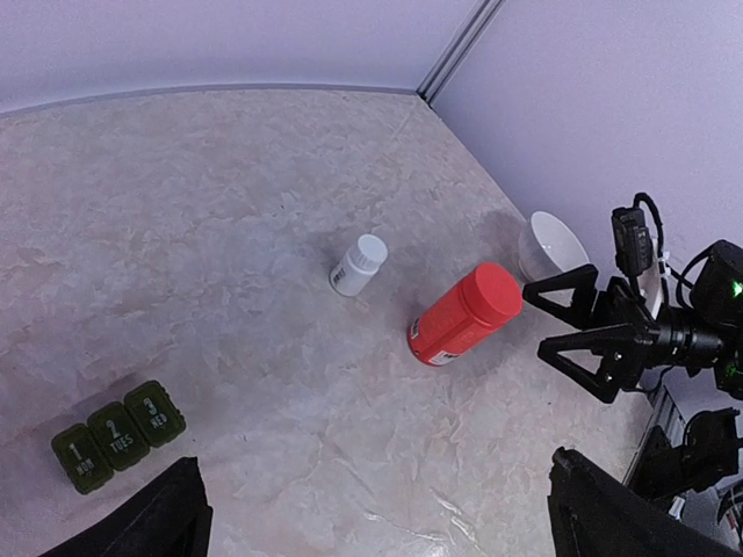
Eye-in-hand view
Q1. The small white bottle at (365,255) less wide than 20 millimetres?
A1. No

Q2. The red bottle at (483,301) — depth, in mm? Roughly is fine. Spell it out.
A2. Three hundred nine millimetres

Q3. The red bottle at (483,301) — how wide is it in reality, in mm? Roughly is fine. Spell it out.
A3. Forty-eight millimetres

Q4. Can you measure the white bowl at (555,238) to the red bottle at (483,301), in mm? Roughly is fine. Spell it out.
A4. Three hundred fourteen millimetres

